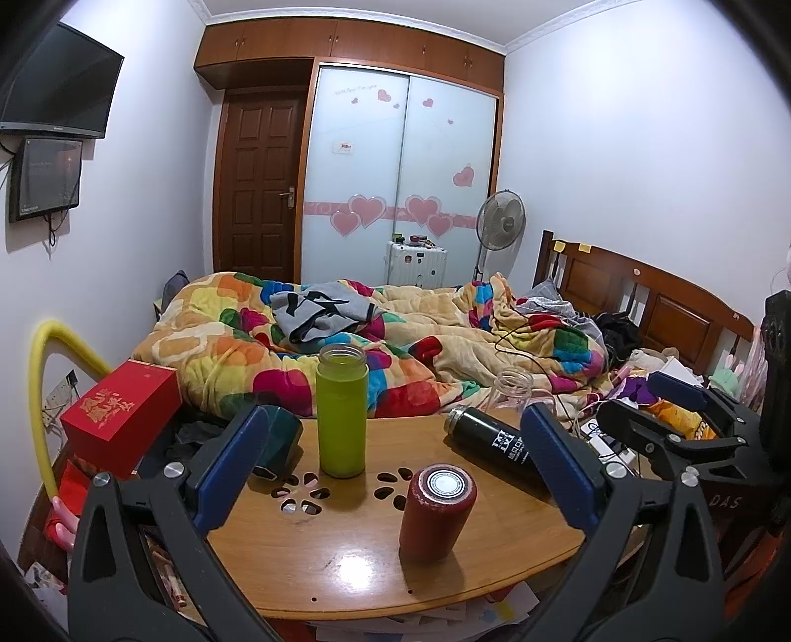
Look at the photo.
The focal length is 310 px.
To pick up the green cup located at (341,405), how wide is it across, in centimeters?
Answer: 6.1
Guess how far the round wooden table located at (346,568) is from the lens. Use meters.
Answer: 0.244
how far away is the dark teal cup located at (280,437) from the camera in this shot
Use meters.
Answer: 0.358
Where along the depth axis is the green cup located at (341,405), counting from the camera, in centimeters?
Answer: 33.4
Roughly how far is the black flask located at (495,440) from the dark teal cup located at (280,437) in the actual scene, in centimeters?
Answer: 30.2
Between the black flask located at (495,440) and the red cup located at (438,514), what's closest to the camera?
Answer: red cup
